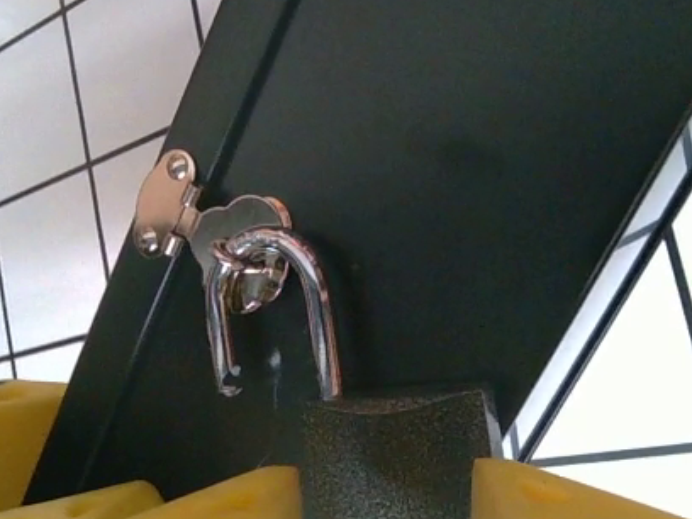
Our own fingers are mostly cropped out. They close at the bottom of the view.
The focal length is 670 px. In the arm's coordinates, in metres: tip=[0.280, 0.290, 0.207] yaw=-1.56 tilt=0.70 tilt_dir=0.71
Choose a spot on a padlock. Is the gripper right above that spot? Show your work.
Padlock: at (396, 467)
Going straight down, the gripper lands at: (407, 486)
Error right in the image ≈ -0.002 m
Error up in the image ≈ 0.003 m
Image right, in the arm's axes = (cos(yaw), sin(yaw)) = (cos(-1.56), sin(-1.56)) = (0.011, -1.000)
Image up, in the arm's axes = (-sin(yaw), cos(yaw)) = (1.000, 0.011)
Move = error right * image right + error up * image up = -0.002 * (0.011, -1.000) + 0.003 * (1.000, 0.011) = (0.003, 0.002) m
Goal = tip + move = (0.280, 0.290) + (0.003, 0.002) = (0.283, 0.292) m
Distance to move = sqrt(0.003^2 + 0.002^2) = 0.004 m
Lined up (within 0.02 m)? 0.004 < 0.02, so yes
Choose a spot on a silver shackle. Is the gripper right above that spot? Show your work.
Silver shackle: at (318, 302)
Going straight down, the gripper lands at: (407, 486)
Error right in the image ≈ -0.018 m
Error up in the image ≈ 0.027 m
Image right, in the arm's axes = (cos(yaw), sin(yaw)) = (cos(-1.56), sin(-1.56)) = (0.011, -1.000)
Image up, in the arm's axes = (-sin(yaw), cos(yaw)) = (1.000, 0.011)
Move = error right * image right + error up * image up = -0.018 * (0.011, -1.000) + 0.027 * (1.000, 0.011) = (0.027, 0.018) m
Goal = tip + move = (0.280, 0.290) + (0.027, 0.018) = (0.307, 0.308) m
Distance to move = sqrt(0.027^2 + 0.018^2) = 0.032 m
Lined up (within 0.02 m)? 0.032 >= 0.02, so no
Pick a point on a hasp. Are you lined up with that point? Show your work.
Hasp: at (175, 216)
Going straight down, the gripper lands at: (407, 486)
Error right in the image ≈ -0.052 m
Error up in the image ≈ 0.045 m
Image right, in the arm's axes = (cos(yaw), sin(yaw)) = (cos(-1.56), sin(-1.56)) = (0.011, -1.000)
Image up, in the arm's axes = (-sin(yaw), cos(yaw)) = (1.000, 0.011)
Move = error right * image right + error up * image up = -0.052 * (0.011, -1.000) + 0.045 * (1.000, 0.011) = (0.044, 0.052) m
Goal = tip + move = (0.280, 0.290) + (0.044, 0.052) = (0.324, 0.342) m
Distance to move = sqrt(0.044^2 + 0.052^2) = 0.068 m
Lined up (within 0.02 m)? 0.068 >= 0.02, so no
